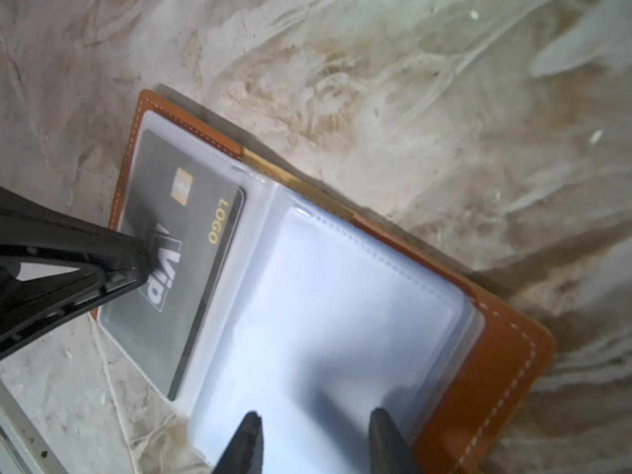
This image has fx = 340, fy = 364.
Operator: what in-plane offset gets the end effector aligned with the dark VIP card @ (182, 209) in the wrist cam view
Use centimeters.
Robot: 5.0 left, 4.0 up
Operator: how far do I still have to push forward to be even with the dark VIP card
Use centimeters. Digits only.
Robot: 5.2
